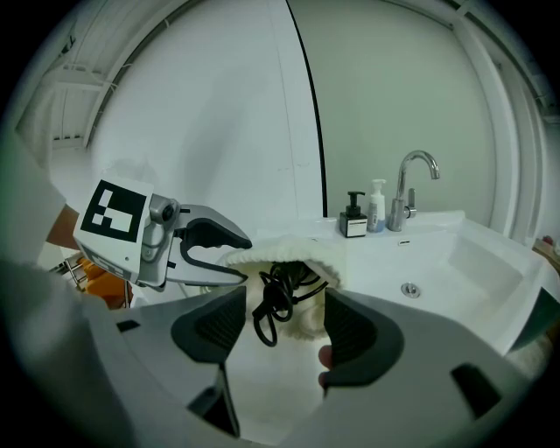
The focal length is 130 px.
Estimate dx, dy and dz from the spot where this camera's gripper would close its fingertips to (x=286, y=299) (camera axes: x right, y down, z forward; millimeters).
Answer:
(11, 36, 36)

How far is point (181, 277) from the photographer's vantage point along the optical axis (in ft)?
0.36

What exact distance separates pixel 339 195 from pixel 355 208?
0.22m

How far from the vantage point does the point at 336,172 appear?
548mm

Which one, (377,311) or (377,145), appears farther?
(377,145)

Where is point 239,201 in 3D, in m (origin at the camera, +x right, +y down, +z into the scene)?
(-0.183, -0.091, 0.529)

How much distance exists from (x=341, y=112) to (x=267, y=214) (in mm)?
568

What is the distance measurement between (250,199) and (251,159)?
153 mm

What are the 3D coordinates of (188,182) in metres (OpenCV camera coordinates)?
(-0.467, -0.202, 0.555)

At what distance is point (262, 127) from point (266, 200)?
27.8 cm

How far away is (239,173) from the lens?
1.613 ft

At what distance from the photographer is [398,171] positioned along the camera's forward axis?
0.48 m

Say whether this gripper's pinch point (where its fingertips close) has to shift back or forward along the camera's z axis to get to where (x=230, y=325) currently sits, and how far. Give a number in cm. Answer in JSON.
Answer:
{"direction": "back", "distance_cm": 3.9}

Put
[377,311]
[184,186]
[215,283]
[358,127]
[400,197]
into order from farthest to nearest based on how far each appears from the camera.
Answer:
[184,186]
[358,127]
[400,197]
[215,283]
[377,311]

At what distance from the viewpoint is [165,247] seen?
4.43 inches

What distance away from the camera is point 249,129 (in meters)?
0.43

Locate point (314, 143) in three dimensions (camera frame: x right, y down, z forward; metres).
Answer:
(0.106, -0.271, 0.405)

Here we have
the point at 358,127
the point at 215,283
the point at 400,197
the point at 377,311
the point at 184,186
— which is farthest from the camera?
the point at 184,186

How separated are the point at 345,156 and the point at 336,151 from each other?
0.04m

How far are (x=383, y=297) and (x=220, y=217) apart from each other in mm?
473

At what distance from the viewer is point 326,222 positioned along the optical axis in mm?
465

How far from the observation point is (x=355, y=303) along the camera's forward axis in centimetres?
6.1

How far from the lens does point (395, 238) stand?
0.35m

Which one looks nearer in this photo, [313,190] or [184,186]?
[313,190]

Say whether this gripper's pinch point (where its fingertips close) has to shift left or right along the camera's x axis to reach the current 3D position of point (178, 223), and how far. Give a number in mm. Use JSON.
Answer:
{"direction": "left", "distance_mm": 118}

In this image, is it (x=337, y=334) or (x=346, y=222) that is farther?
(x=346, y=222)

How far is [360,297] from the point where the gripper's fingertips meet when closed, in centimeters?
6.7
